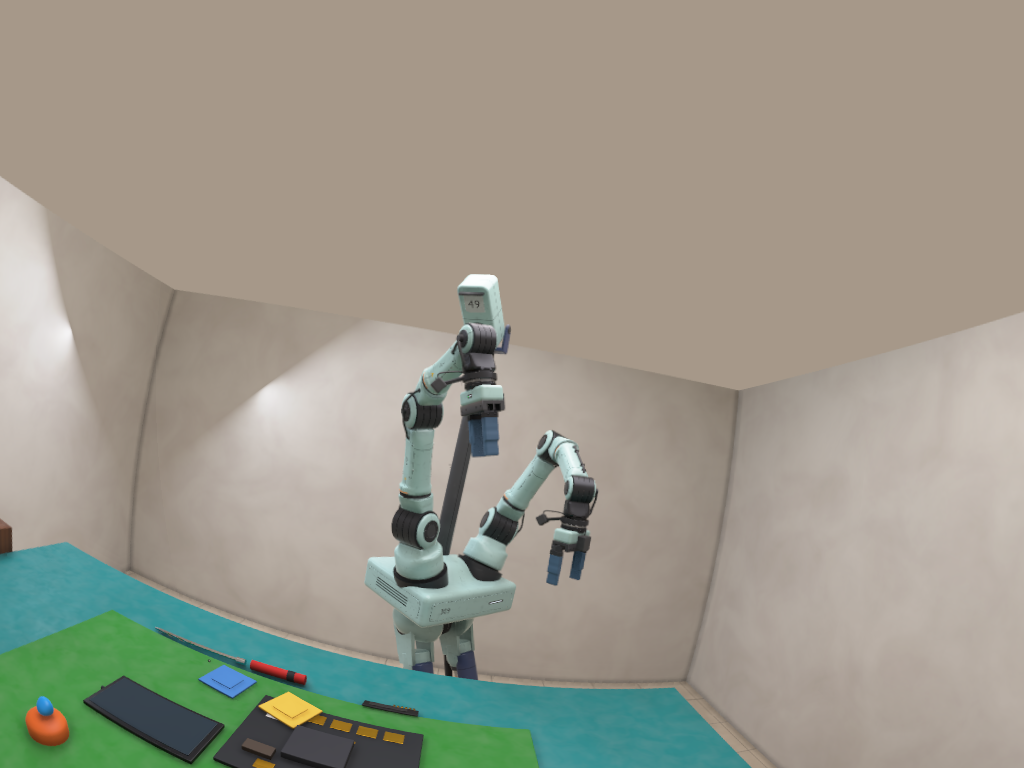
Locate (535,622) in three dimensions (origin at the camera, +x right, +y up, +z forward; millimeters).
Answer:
(131, -1334, 2297)

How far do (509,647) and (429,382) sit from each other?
194.0cm

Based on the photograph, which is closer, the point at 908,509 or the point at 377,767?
the point at 377,767

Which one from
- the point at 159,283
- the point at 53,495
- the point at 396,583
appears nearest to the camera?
the point at 396,583

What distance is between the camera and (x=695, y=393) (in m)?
2.571

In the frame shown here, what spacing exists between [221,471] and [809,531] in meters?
3.118

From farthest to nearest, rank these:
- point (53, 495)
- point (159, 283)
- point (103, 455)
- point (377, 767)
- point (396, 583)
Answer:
point (159, 283) > point (103, 455) > point (53, 495) > point (396, 583) > point (377, 767)

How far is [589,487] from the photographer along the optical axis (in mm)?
1047

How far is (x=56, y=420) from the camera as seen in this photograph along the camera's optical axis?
4.770 feet

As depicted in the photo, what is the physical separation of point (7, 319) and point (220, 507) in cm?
159.8

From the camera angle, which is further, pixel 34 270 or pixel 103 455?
pixel 103 455

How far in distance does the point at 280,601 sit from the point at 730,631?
100.61 inches

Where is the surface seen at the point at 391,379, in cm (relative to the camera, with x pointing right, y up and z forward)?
(-65.8, 2.5, 241.7)

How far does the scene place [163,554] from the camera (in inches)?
83.35

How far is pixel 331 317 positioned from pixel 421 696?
2.122 metres

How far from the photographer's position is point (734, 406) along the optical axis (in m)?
2.585

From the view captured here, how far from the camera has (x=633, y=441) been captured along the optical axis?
2493 millimetres

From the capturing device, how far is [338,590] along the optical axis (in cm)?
222.0

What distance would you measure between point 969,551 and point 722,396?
71.36 inches

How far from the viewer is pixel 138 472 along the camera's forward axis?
7.123ft

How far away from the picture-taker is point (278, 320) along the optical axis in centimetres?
240.1

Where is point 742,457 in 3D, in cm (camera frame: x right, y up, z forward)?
(136.3, -43.5, 242.4)
